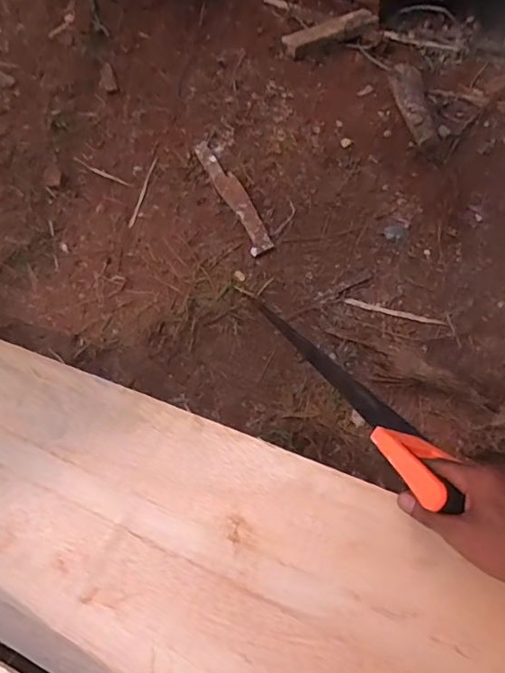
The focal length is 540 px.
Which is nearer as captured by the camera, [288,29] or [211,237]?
[211,237]

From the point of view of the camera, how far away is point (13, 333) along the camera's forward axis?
81.2 centimetres

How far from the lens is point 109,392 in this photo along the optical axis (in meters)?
0.569

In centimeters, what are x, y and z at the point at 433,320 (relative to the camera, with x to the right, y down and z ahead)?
(28.0, -2.4, 83.1)

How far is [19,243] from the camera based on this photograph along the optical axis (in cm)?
90.2

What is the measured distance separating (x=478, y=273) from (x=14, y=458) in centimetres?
72.4

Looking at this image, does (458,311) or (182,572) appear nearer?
(182,572)

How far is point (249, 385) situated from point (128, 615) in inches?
15.05

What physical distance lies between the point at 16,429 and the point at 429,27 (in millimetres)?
1166

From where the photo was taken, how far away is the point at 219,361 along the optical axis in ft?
2.642

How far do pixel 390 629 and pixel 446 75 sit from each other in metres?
1.053

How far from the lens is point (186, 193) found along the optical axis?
94.9 cm

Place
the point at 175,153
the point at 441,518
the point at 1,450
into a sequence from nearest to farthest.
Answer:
the point at 441,518 → the point at 1,450 → the point at 175,153

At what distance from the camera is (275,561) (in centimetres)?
47.1

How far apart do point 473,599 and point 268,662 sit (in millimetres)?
177

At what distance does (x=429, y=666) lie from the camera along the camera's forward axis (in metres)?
0.426

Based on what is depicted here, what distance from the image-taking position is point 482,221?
3.043 ft

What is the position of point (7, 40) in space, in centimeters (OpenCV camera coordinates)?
(-51.6, -62.5, 113.7)

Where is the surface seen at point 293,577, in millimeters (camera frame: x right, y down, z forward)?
(35, 209, 464)

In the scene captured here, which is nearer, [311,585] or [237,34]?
[311,585]

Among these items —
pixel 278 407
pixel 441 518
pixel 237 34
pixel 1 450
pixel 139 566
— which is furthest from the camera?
pixel 237 34

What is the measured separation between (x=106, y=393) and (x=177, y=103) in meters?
0.689

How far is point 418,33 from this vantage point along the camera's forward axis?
1179 mm
